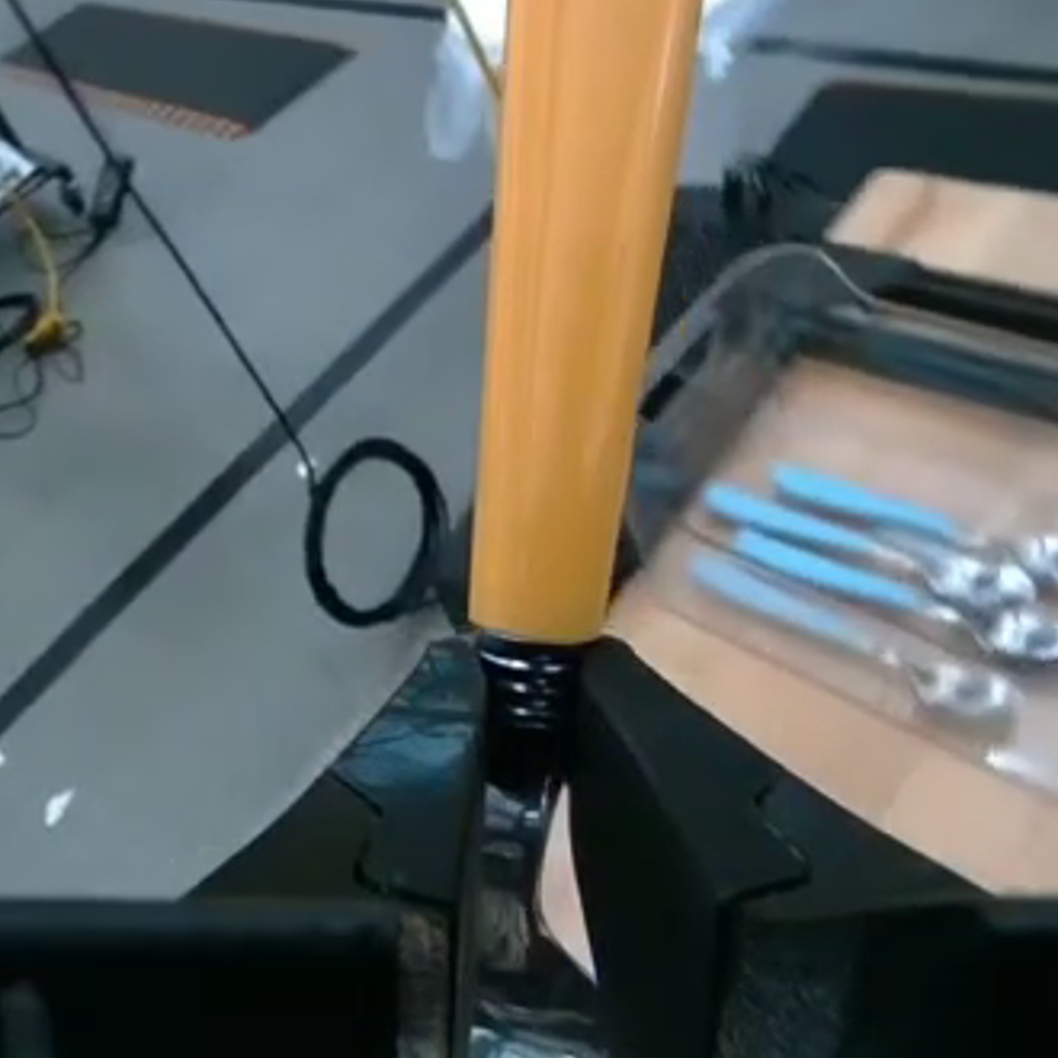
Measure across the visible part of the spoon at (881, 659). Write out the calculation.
Actual size ≈ 15.0 cm
Edge pixels: (694, 579), (1012, 715)
Apparent size = √((1012 - 694)² + (715 - 579)²) = 346 px
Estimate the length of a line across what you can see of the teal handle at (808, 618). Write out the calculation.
Actual size ≈ 9.5 cm
Edge pixels: (690, 563), (873, 649)
Apparent size = √((873 - 690)² + (649 - 563)²) = 202 px
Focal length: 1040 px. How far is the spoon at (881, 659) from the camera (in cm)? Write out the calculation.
Distance = focal length × actual size / apparent size = 1040 × 15.0 / 346 = 45.1 cm
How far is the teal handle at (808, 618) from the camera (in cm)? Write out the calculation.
Distance = focal length × actual size / apparent size = 1040 × 9.5 / 202 = 48.9 cm
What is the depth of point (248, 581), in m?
1.81
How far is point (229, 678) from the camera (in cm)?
168.7
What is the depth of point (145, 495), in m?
2.04
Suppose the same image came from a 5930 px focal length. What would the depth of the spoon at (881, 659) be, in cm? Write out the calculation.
Distance = focal length × actual size / apparent size = 5930 × 15.0 / 346 = 257.1 cm
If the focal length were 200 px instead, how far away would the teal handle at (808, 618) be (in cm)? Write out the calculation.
Distance = focal length × actual size / apparent size = 200 × 9.5 / 202 = 9.4 cm
